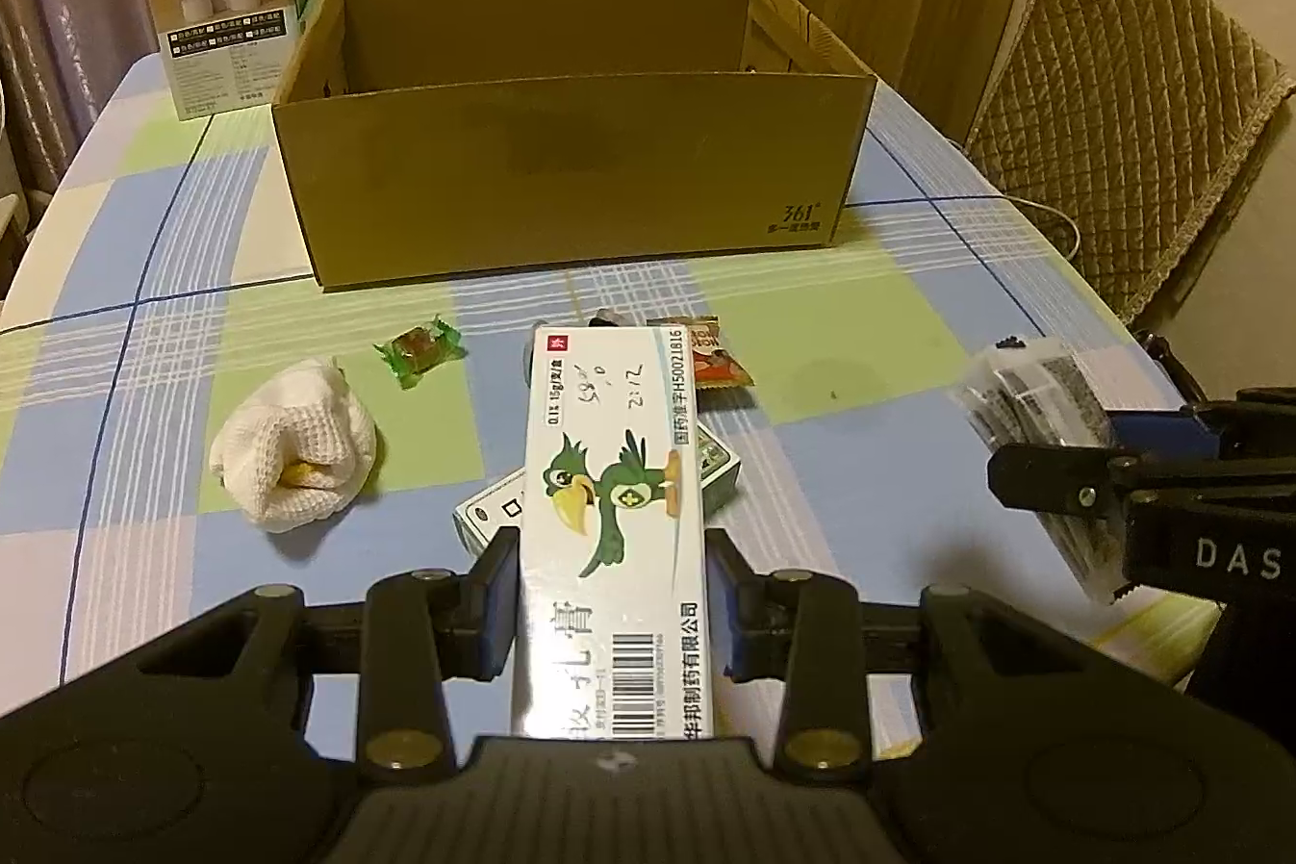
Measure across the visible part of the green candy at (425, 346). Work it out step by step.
Real size ≈ 4.2 cm
Endpoints: (389, 369), (455, 329)
Apparent size = √((455 - 389)² + (369 - 329)²) = 77 px
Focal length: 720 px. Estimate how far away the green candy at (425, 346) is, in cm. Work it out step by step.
Distance from the camera = focal length × real size / apparent size = 720 × 4.2 / 77 = 39.3 cm
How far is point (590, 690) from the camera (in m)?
0.13
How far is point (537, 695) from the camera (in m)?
0.12
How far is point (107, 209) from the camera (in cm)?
46.5
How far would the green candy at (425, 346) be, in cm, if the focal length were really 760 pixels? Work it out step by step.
Distance from the camera = focal length × real size / apparent size = 760 × 4.2 / 77 = 41.5 cm
